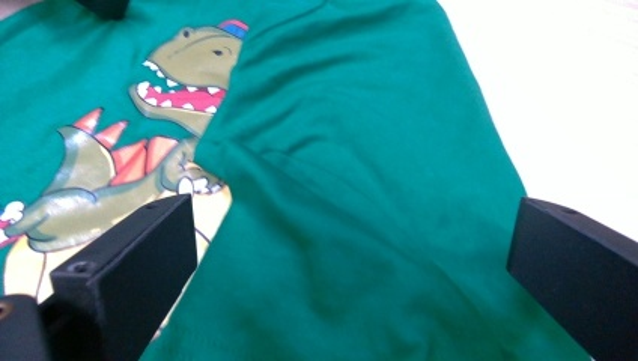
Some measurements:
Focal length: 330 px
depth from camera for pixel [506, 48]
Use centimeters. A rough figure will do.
Roughly 18 centimeters
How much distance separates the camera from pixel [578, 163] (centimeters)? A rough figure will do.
Roughly 14 centimeters
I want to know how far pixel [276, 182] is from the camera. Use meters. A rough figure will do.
Roughly 0.14 meters
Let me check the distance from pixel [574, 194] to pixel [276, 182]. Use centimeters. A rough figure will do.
Roughly 12 centimeters
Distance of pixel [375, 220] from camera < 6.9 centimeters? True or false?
False
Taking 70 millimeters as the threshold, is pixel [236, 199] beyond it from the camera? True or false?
True
